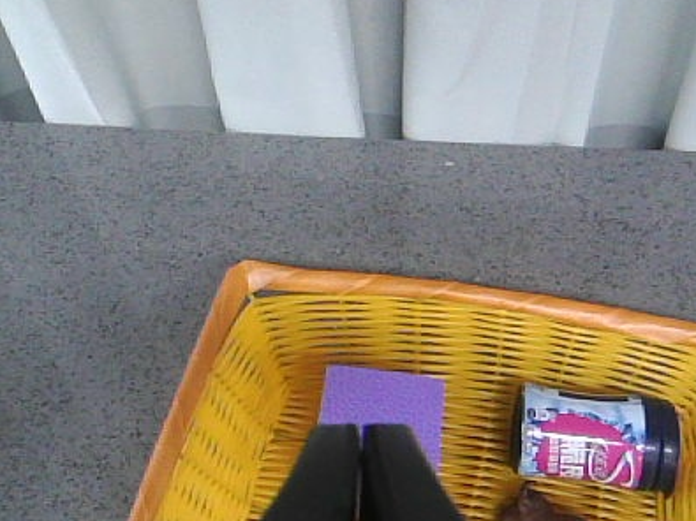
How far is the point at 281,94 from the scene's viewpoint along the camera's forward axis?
0.59 metres

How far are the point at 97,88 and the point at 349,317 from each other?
26.6cm

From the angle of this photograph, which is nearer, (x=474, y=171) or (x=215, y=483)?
(x=215, y=483)

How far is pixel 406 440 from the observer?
0.348 ft

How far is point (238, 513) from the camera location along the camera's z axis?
44.8 centimetres

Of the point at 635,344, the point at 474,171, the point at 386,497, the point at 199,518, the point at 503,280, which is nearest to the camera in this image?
the point at 386,497

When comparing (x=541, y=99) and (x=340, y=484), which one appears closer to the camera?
(x=340, y=484)

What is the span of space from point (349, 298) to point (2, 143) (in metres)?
0.31

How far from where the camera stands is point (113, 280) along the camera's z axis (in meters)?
0.56

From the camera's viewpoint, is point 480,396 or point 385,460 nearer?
point 385,460

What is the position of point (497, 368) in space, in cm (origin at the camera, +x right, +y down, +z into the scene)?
(8.3, 6.0, 47.8)

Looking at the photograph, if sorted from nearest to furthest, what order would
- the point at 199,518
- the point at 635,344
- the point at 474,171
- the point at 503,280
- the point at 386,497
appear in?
the point at 386,497 → the point at 199,518 → the point at 635,344 → the point at 503,280 → the point at 474,171

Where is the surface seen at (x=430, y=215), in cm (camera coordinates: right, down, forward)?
(5.5, -3.0, 57.3)

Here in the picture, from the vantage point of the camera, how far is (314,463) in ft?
0.32

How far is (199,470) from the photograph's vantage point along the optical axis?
426 mm

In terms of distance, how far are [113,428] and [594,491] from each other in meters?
0.27

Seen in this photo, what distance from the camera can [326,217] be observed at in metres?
0.58

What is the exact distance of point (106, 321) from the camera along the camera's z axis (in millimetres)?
540

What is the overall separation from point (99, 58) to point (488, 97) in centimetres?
26.4

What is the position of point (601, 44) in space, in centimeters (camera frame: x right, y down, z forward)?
(15.4, -13.1, 53.1)

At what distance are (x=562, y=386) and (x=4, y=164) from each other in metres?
0.41

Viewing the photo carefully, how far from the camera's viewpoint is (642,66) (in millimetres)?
576

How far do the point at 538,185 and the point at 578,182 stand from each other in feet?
0.09
